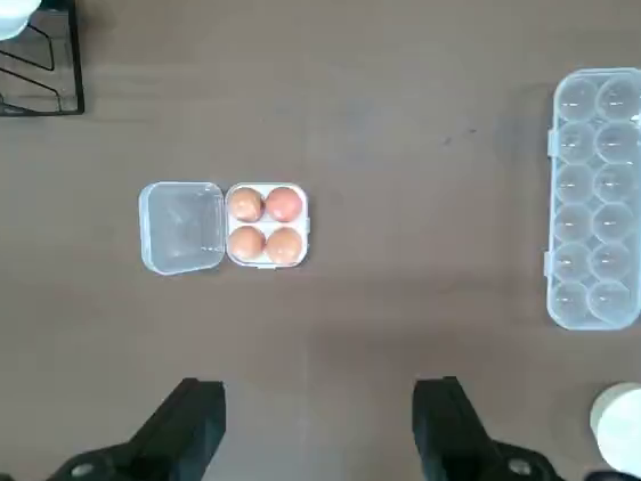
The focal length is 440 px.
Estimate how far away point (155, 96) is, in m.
0.562
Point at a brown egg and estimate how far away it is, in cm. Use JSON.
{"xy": [284, 204], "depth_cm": 52.3}
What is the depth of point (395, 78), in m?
0.542
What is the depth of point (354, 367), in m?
0.594
